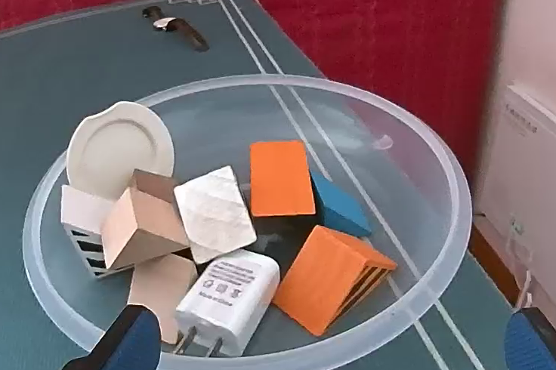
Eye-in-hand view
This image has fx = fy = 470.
If I'm facing the camera, should I look to my left or right of the blue block at pixel 341,206 to find the white charger at pixel 229,295?
[A] right
[B] left
[A] right
A horizontal scan of the image sees the blue block at pixel 341,206 before the white charger at pixel 229,295. At which edge, left or right, does the scan finish?
[A] right
[B] left
[B] left
If this photo were flipped upside down, would the white charger at pixel 229,295 appear above the blue block at pixel 341,206?
[A] no
[B] yes
[B] yes
